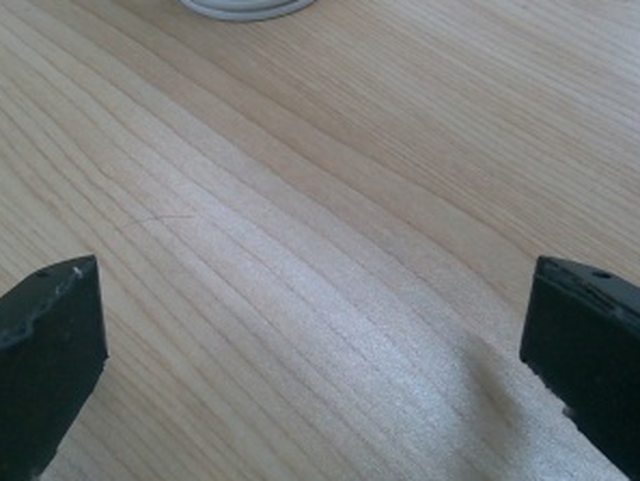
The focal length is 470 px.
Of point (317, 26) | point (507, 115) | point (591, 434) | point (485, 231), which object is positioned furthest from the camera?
point (317, 26)

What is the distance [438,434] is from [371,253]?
47 millimetres

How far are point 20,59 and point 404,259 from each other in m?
0.16

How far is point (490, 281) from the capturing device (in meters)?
0.13

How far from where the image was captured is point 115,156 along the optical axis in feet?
0.48

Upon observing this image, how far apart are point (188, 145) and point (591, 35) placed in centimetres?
14.2

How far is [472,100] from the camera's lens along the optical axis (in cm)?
15.7

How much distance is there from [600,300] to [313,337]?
6.3cm

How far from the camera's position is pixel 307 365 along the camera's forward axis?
0.11 meters

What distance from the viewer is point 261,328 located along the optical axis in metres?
0.12

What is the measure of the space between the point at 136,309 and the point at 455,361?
82mm

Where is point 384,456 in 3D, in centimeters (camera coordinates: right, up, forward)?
(1.4, -4.8, 10.5)

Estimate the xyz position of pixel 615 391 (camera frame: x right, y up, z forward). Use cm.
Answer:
(4.4, -2.3, 7.4)

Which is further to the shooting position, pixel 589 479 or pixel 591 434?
pixel 589 479

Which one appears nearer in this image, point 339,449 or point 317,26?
point 339,449

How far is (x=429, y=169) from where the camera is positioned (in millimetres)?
143

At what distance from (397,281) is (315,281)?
0.070 ft

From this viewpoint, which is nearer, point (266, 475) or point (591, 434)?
point (591, 434)

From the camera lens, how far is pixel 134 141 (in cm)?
14.9

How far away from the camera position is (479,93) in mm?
158

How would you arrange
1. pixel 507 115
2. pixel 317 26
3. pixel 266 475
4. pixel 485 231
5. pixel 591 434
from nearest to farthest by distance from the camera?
pixel 591 434 → pixel 266 475 → pixel 485 231 → pixel 507 115 → pixel 317 26

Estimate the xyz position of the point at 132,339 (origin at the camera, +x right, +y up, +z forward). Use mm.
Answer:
(-49, -26, 117)

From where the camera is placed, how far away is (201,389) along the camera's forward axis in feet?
0.36
